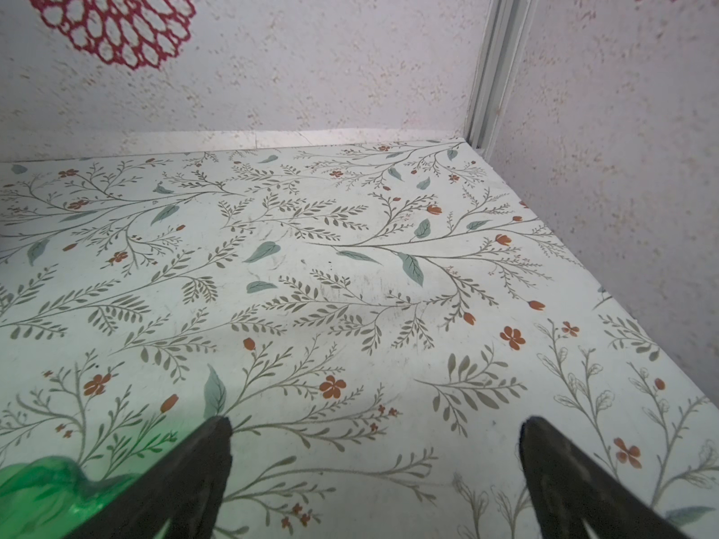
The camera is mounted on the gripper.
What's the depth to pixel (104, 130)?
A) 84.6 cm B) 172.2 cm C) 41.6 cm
C

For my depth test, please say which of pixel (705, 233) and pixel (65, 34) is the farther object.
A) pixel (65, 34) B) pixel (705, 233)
A

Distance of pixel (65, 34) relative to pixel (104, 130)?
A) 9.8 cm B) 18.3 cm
A

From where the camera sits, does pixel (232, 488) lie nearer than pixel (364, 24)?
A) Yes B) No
A

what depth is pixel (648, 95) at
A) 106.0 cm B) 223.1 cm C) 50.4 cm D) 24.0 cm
D

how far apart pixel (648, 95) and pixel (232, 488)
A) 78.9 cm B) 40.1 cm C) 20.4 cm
B

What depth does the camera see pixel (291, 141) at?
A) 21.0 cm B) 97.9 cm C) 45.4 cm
C

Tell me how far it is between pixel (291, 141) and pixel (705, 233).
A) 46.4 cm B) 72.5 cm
A

